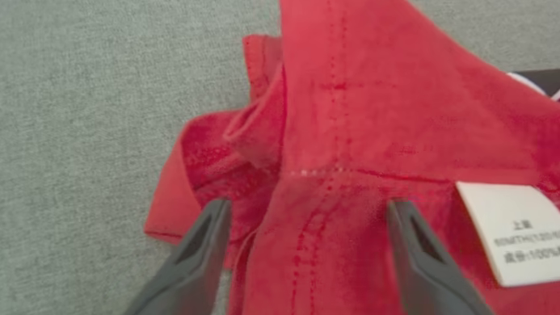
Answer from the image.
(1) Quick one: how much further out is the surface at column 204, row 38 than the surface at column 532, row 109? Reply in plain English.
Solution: Close to 0.05m.
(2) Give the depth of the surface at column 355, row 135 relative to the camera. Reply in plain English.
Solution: It's roughly 0.09m from the lens.
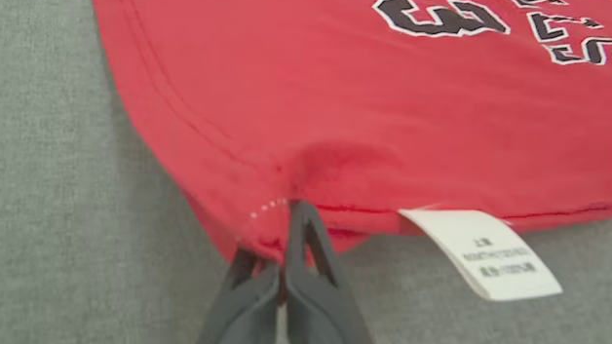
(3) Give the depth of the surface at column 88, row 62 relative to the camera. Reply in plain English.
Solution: It's roughly 0.18m from the lens.
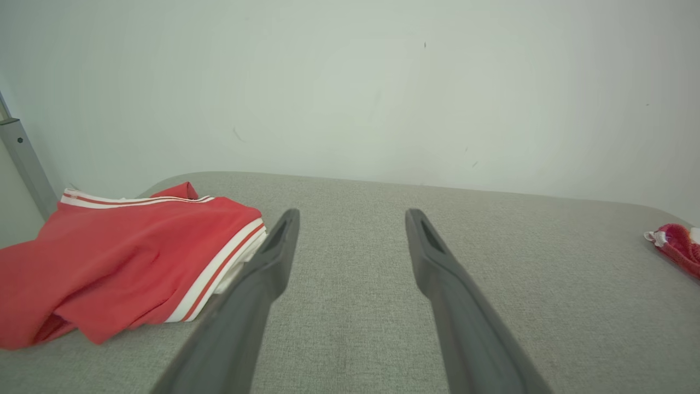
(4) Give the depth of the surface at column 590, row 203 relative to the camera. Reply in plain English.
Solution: It's roughly 0.49m from the lens.
